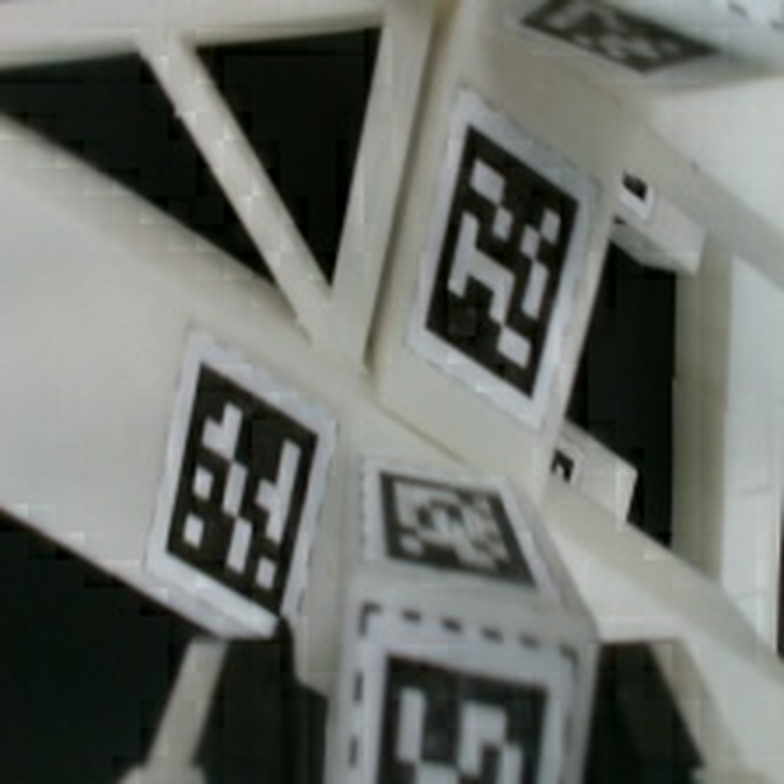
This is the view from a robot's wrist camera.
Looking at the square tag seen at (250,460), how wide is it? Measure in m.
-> 0.026 metres.
